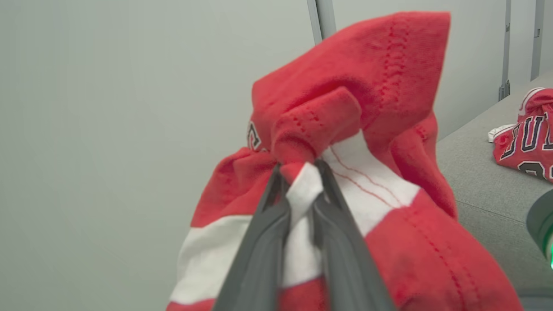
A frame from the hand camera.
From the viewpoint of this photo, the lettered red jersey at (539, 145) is 36.8 cm away.
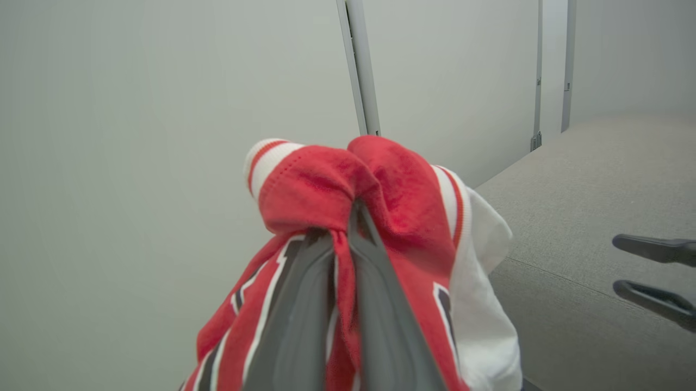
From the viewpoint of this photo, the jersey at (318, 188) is 8.4 cm away.
